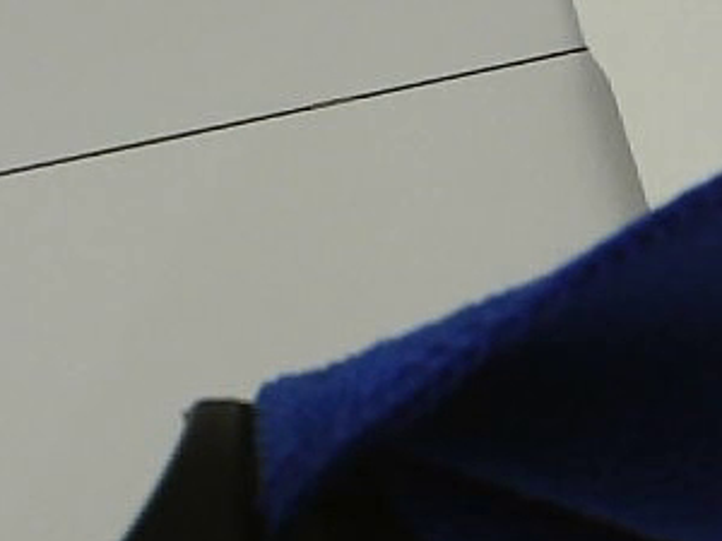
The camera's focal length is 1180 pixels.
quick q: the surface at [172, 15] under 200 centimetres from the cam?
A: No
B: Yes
B: Yes
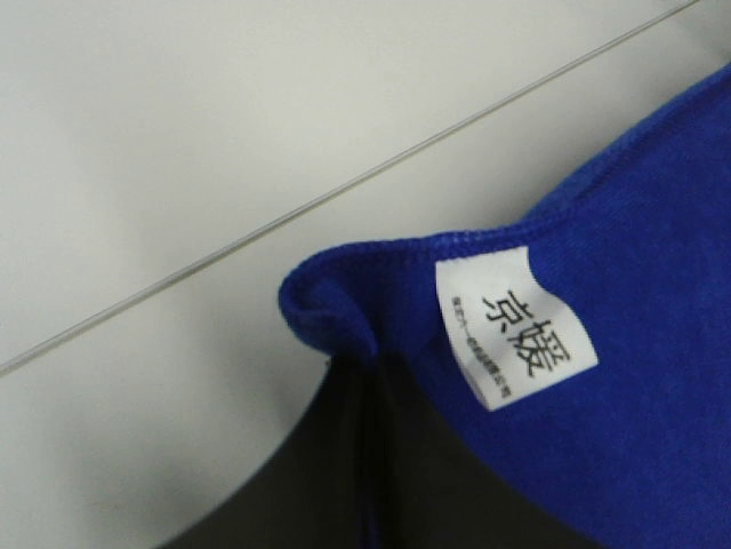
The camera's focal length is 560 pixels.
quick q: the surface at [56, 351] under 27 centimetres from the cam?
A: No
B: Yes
B: Yes
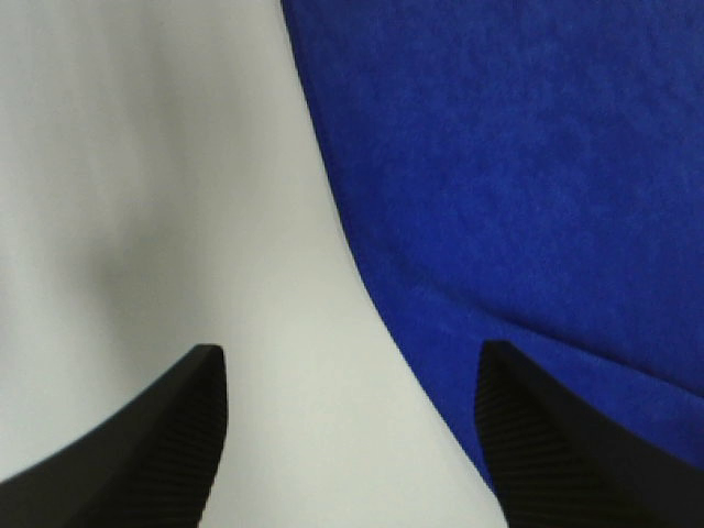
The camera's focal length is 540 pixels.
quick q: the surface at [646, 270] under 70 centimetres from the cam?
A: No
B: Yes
B: Yes
